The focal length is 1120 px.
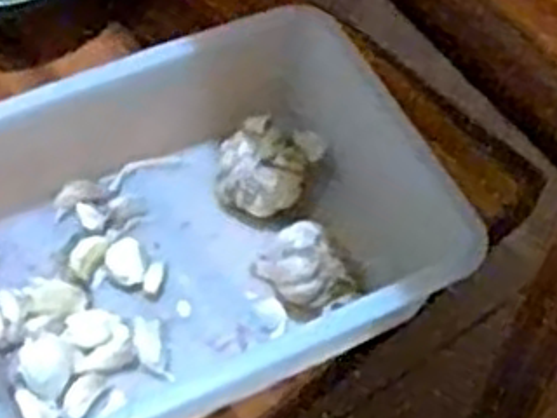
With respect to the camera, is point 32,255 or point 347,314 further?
point 32,255

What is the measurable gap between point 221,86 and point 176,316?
14.1 centimetres

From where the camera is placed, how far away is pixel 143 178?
66.9 cm

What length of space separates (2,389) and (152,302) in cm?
9.4

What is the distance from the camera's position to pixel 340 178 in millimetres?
662

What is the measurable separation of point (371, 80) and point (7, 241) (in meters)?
0.23

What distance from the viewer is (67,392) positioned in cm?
59.4

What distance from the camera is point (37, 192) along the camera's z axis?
2.152ft

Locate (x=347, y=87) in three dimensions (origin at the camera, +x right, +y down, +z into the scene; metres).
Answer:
(0.041, -0.072, 0.664)

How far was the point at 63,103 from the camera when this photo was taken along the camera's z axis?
64.3cm

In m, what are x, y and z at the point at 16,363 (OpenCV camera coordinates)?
(-0.136, 0.080, 0.594)

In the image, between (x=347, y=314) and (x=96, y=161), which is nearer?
(x=347, y=314)

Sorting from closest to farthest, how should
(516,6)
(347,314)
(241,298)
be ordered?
1. (516,6)
2. (347,314)
3. (241,298)

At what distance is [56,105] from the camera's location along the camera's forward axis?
0.64 meters

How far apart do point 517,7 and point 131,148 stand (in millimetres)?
360

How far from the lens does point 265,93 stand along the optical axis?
0.68 meters

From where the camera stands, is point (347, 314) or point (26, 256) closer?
point (347, 314)

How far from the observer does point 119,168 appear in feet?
2.20

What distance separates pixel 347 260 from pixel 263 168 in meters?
0.08

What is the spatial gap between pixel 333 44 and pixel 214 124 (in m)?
0.09

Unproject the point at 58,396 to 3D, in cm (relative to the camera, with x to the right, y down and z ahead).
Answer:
(-11.4, 9.7, 59.2)

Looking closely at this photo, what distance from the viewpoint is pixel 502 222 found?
2.225 ft

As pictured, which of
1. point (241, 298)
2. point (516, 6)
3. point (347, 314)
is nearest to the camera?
point (516, 6)
